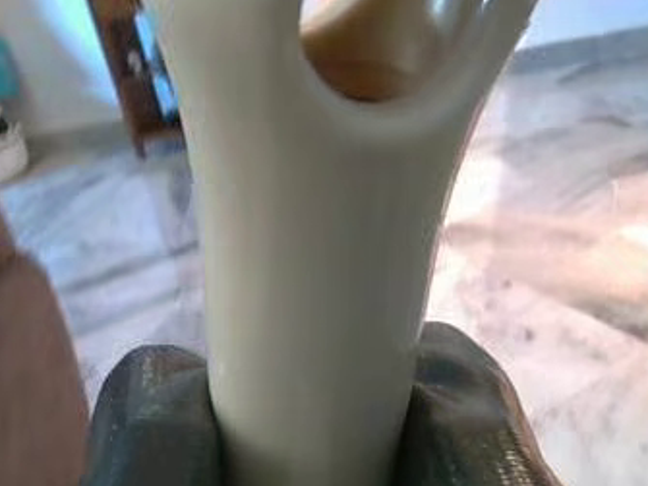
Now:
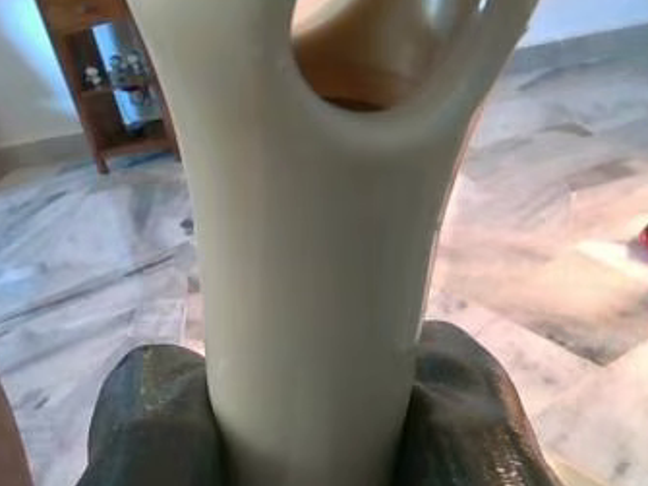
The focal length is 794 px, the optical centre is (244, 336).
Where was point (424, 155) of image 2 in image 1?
on the gripper
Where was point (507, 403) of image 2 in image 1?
on the gripper
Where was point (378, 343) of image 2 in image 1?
on the gripper
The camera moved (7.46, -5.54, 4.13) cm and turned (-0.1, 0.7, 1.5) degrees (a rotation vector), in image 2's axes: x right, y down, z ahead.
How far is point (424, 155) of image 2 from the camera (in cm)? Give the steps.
Match in image 1: it moves with the camera, so can't triangulate
Depth by eye ≈ 6.5 cm
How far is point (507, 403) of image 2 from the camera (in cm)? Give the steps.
Match in image 1: it moves with the camera, so can't triangulate
Depth by eye ≈ 9.1 cm
